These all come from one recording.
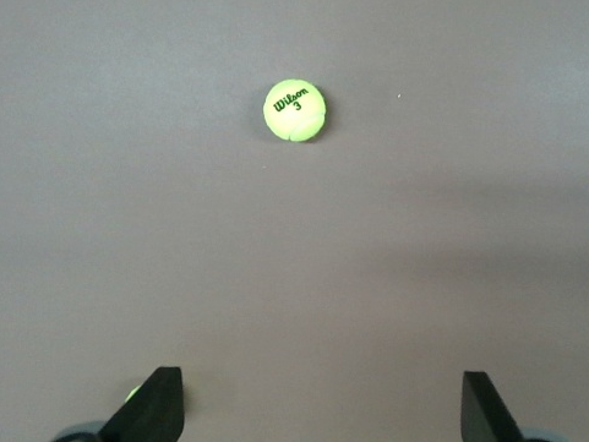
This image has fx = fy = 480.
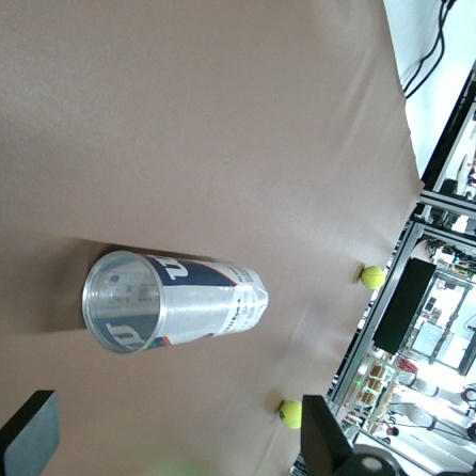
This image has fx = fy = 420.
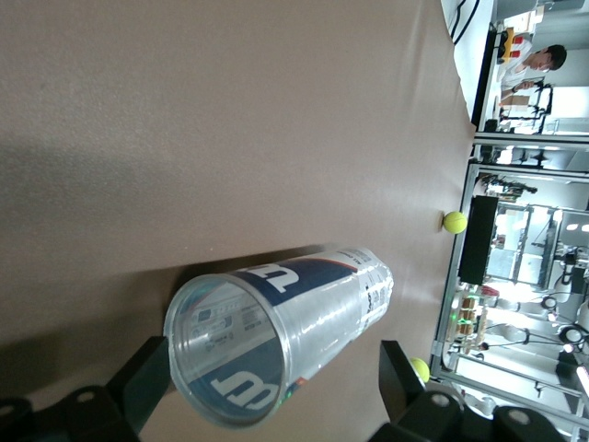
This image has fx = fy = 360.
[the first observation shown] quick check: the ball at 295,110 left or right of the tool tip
Left.
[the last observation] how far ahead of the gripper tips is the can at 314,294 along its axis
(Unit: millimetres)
Roughly 47 millimetres.
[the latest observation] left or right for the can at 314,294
Right.
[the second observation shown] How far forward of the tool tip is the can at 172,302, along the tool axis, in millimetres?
Roughly 149 millimetres.
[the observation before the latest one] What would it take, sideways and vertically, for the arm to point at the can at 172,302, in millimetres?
Left 15 millimetres; up 18 millimetres.
